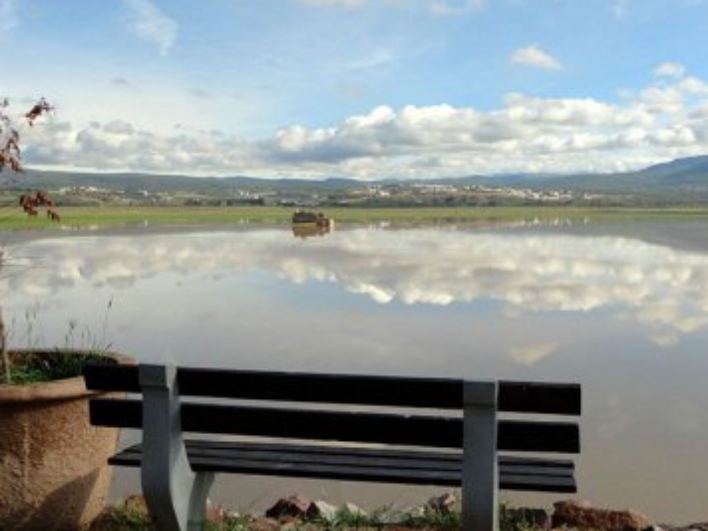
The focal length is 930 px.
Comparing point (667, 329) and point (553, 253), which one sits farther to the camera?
point (553, 253)

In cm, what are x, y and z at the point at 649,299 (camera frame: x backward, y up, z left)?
(-1848, -68, -597)

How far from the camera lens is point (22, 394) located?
15.4ft

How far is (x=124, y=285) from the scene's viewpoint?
21426 millimetres

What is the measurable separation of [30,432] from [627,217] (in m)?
75.5

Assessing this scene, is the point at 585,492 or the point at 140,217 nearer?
the point at 585,492

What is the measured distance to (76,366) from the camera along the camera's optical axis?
555 centimetres

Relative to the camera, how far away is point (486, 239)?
42.3 m

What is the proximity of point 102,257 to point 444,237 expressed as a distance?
62.1ft

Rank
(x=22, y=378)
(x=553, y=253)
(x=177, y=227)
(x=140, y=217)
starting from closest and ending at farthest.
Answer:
(x=22, y=378) < (x=553, y=253) < (x=177, y=227) < (x=140, y=217)

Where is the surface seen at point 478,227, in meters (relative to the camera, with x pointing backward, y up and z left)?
(-56.59, 2.32, -7.63)

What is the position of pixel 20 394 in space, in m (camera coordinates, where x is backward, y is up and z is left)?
(-4.69, -0.64, 1.64)

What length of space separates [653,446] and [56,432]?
540cm

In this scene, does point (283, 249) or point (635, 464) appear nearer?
point (635, 464)

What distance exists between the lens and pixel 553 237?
4407cm

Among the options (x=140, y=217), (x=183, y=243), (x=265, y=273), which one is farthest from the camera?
(x=140, y=217)

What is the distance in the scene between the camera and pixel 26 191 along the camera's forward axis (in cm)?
572

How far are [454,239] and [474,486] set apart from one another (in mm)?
38544

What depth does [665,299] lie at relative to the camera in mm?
18461

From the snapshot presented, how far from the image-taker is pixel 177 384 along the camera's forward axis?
4495mm

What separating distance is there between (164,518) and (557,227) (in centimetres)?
5398

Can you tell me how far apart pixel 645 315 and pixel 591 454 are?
8.83 metres

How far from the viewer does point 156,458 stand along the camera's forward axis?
14.6 ft
